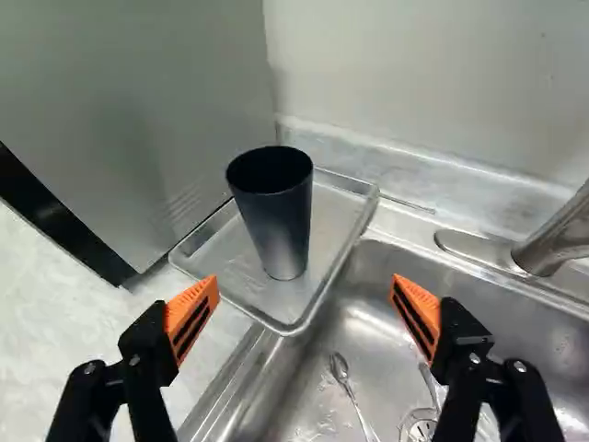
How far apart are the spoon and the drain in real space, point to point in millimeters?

roughly 164 mm

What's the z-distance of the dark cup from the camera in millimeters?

roughly 221 mm

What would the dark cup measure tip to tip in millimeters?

roughly 159 mm

